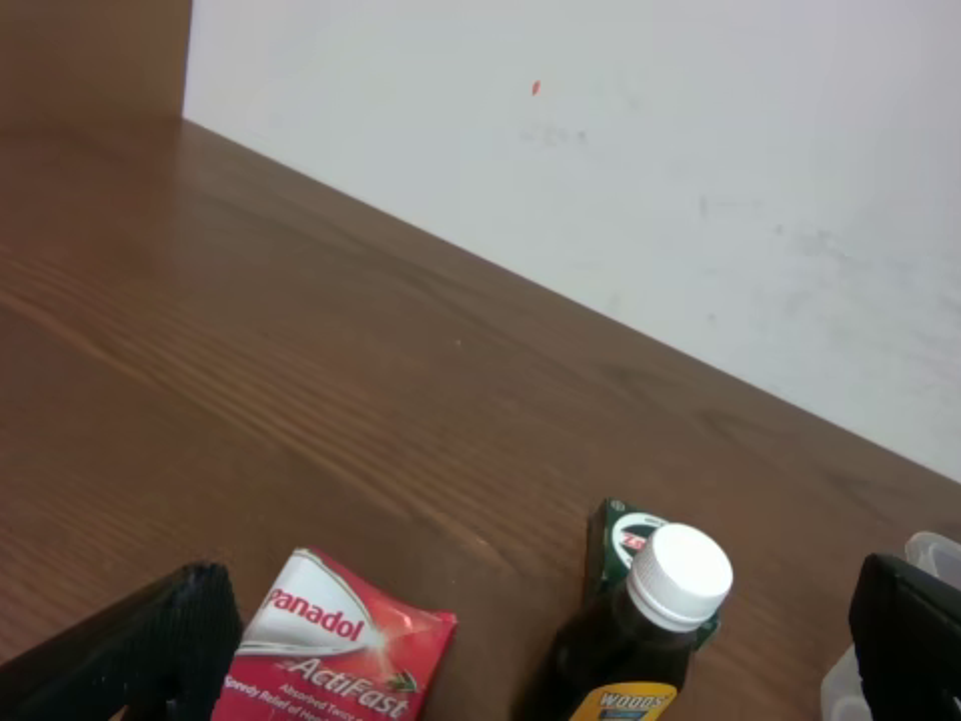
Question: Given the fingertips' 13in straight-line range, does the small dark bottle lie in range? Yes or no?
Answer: Yes.

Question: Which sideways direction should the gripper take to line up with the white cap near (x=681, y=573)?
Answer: Right.

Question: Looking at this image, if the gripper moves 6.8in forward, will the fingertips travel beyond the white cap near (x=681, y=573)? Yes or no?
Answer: Yes.

